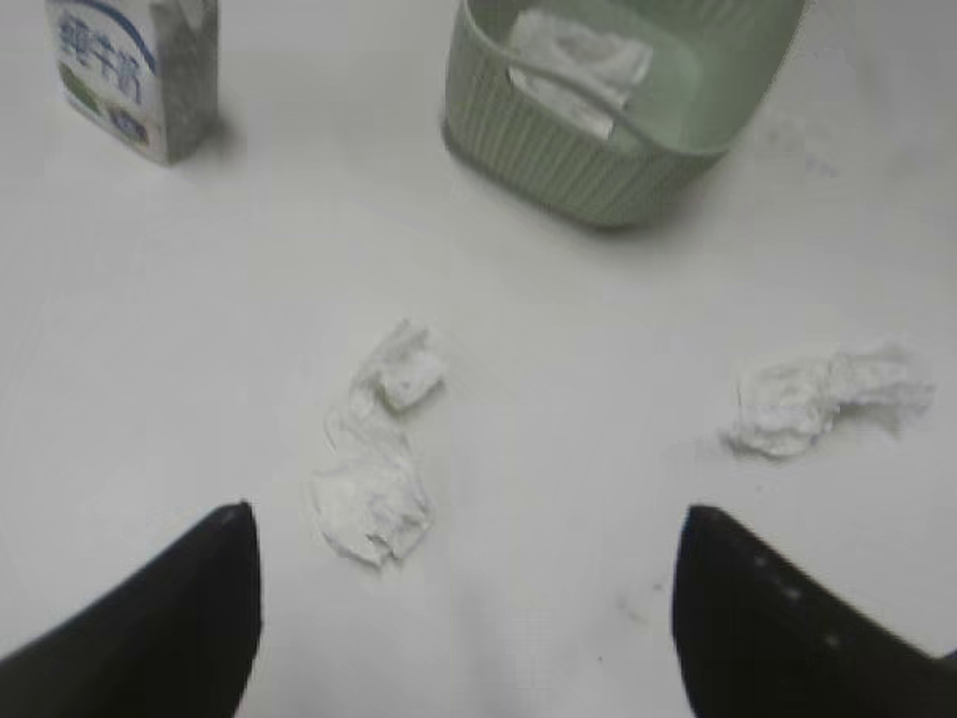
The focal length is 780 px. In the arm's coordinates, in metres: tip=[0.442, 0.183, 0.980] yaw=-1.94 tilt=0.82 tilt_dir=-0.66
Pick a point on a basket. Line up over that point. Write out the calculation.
Basket: pixel (720, 48)
Where the gripper would land: (302, 647)
Error right in the picture ≈ 0.215 m
Error up in the picture ≈ 0.344 m
Picture right, in the arm's axes = (cos(yaw), sin(yaw)) = (cos(-1.94), sin(-1.94)) = (-0.361, -0.933)
Picture up, in the arm's axes = (-sin(yaw), cos(yaw)) = (0.933, -0.361)
Move = error right × picture right + error up × picture up = 0.215 × (-0.361, -0.933) + 0.344 × (0.933, -0.361) = (0.243, -0.325) m
Goal = tip + move = (0.442, 0.183) + (0.243, -0.325) = (0.685, -0.142) m
Length of the move = √(0.243² + (-0.325)²) = 0.406 m
Already lined up (within 0.02 m)? 0.406 ≥ 0.02, so no
